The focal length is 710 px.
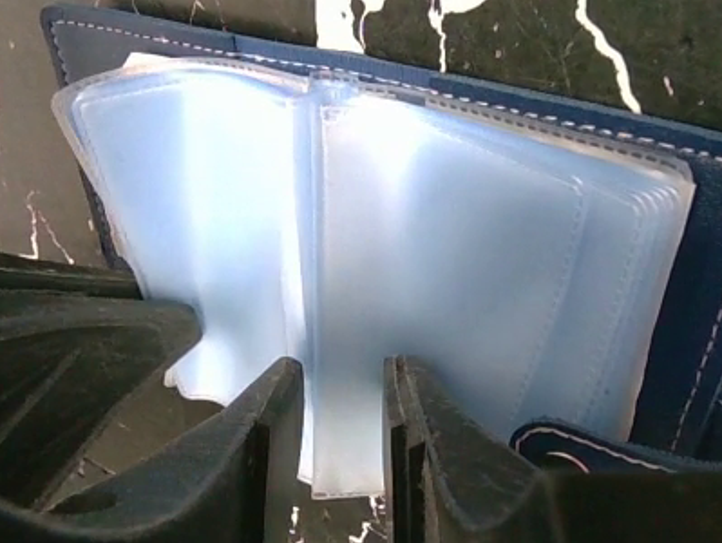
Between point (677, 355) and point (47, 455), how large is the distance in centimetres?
13.2

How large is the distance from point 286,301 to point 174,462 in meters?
0.067

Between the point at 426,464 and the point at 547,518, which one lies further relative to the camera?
the point at 426,464

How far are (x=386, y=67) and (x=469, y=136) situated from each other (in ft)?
0.076

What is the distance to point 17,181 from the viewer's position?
0.227m

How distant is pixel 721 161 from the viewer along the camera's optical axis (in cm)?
9.9

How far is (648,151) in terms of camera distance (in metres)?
0.104

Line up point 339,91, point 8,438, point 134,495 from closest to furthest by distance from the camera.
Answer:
point 134,495 < point 339,91 < point 8,438

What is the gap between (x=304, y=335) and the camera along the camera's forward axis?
0.498 ft

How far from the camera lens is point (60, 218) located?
21.9cm

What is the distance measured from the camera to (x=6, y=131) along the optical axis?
21.8cm

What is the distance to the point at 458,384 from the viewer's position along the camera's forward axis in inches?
5.43

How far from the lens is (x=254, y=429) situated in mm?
98

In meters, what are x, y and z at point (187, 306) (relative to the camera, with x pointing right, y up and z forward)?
(-0.041, -0.008, 0.171)

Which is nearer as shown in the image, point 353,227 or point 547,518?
point 547,518

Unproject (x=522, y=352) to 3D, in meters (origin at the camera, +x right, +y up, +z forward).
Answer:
(0.029, -0.014, 0.125)

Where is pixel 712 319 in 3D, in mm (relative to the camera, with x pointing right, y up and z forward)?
(54, -7, 108)

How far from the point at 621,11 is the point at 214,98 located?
2.92 inches

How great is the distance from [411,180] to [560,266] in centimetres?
3.0

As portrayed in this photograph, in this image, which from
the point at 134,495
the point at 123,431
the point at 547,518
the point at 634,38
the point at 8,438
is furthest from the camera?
the point at 123,431

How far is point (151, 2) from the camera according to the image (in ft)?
0.519

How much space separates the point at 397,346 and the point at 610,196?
55mm

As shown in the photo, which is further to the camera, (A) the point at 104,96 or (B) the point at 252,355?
(B) the point at 252,355
